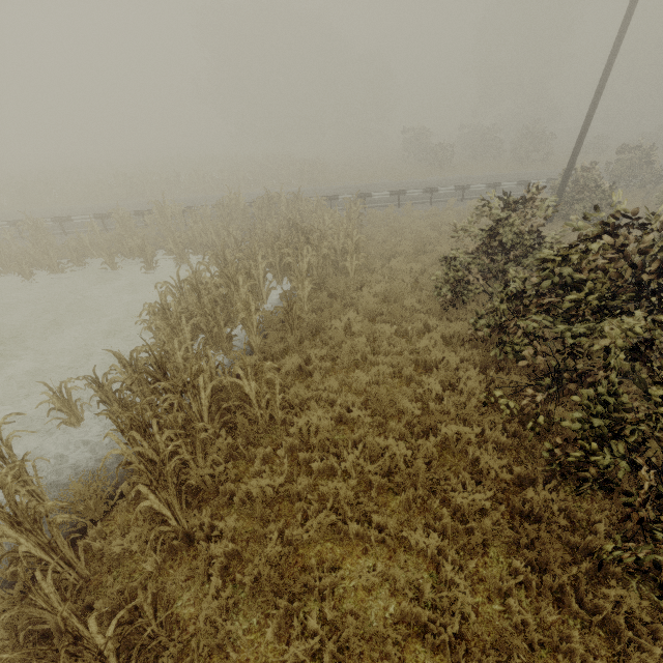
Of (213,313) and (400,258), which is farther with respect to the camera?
(400,258)

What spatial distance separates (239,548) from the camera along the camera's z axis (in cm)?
423

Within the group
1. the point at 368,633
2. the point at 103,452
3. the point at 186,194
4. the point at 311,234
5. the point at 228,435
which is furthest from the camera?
the point at 186,194

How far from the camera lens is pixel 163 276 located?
1440 centimetres

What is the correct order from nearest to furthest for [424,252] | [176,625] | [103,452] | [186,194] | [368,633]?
[368,633] < [176,625] < [103,452] < [424,252] < [186,194]

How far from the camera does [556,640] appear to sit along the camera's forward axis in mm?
3539

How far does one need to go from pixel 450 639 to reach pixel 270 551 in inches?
87.6

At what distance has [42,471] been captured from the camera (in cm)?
596

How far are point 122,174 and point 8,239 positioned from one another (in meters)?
12.8

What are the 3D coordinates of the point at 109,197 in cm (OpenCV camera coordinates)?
(-1752, -1058, 2614)

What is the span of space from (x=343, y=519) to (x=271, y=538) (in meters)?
1.03

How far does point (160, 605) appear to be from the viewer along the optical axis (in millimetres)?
4074

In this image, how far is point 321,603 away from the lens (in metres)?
4.03

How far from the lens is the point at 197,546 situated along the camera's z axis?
4.30 meters

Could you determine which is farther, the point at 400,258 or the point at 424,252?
the point at 424,252

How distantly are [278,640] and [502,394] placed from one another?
16.3 ft

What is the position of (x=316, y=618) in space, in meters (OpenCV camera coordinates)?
(-0.18, 3.39, 3.90)

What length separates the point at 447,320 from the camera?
9.15 meters

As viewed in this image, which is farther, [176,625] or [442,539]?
[442,539]

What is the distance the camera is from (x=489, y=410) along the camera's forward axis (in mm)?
6215
